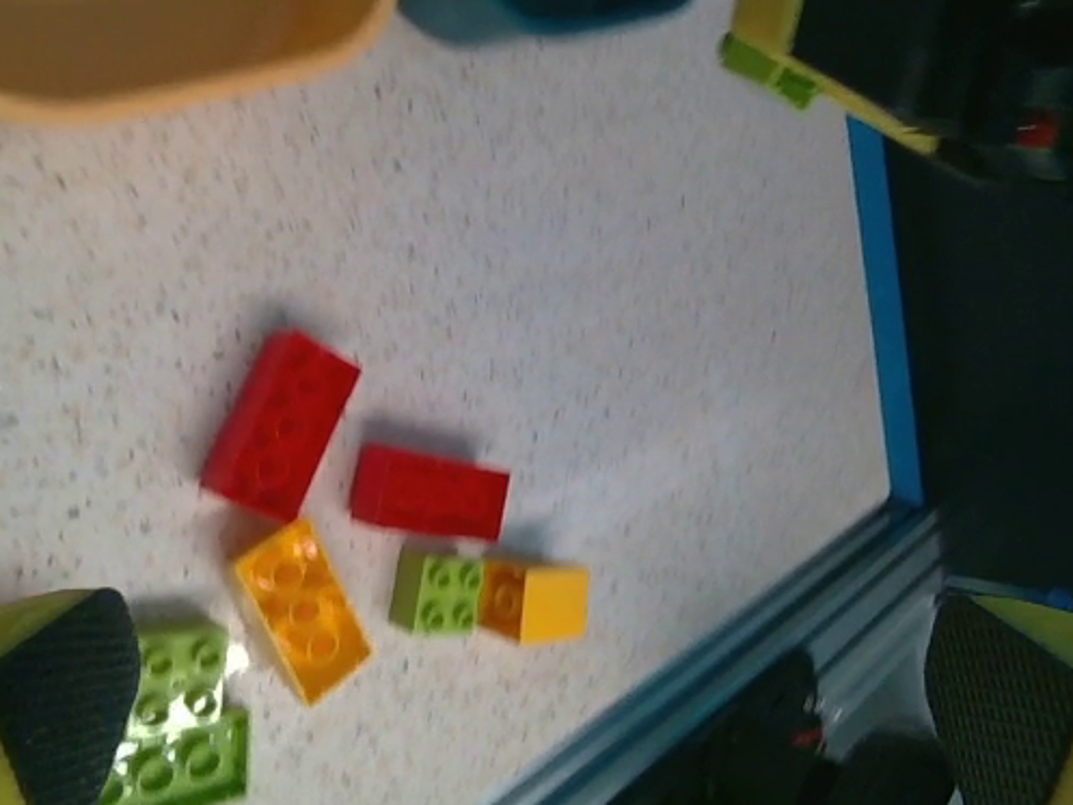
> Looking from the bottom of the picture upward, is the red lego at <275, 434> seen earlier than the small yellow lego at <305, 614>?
no
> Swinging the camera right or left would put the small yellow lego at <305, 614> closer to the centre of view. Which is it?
left
